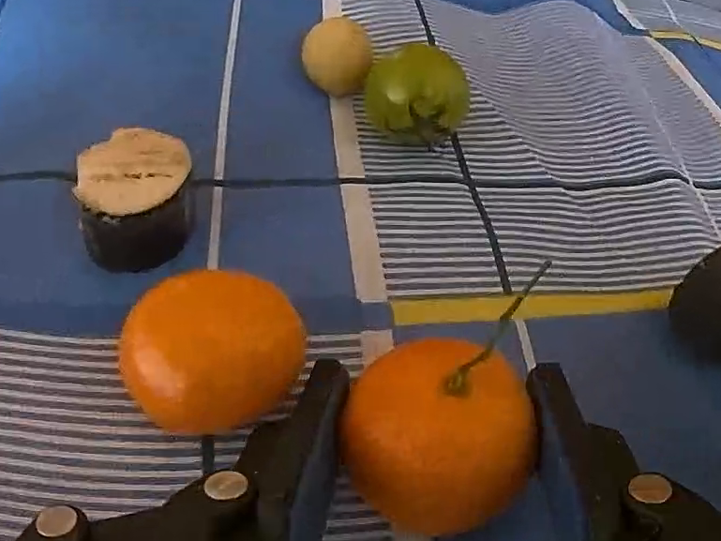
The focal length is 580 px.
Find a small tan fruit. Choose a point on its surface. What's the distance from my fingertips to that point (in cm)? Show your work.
Where the fingertips would meet: at (433, 373), depth ≈ 13.1 cm
Small tan fruit: at (337, 55), depth ≈ 18.3 cm
Ahead = object depth − fingertip depth = 18.3 − 13.1 = 5.2 cm
Right of the fingertips ≈ -3.2 cm
Down from the fingertips ≈ -9.0 cm
Distance = √(ahead² + right² + down²) = √(5.2² + (-3.2)² + (-9.0)²) = 10.9 cm
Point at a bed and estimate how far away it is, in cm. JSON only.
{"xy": [0, 60], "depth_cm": 15.5}
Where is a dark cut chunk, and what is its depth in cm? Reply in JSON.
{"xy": [136, 210], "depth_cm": 11.7}
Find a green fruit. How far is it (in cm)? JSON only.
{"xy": [417, 93], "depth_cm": 17.0}
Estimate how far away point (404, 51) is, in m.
0.174
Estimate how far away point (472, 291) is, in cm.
15.2
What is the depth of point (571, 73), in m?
0.227
